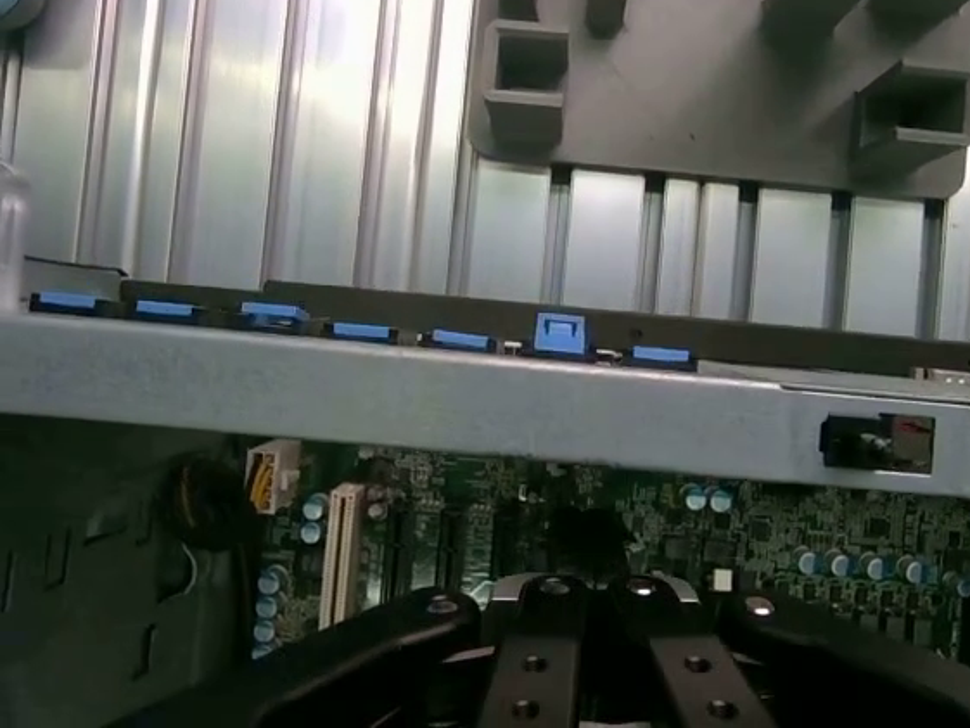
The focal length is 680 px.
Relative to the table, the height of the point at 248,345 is seventeen centimetres.
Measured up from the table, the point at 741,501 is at two centimetres.
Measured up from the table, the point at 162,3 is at zero centimetres.
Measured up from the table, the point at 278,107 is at zero centimetres.
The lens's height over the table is twenty-nine centimetres.
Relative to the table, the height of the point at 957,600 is two centimetres.
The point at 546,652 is twenty centimetres above the table.
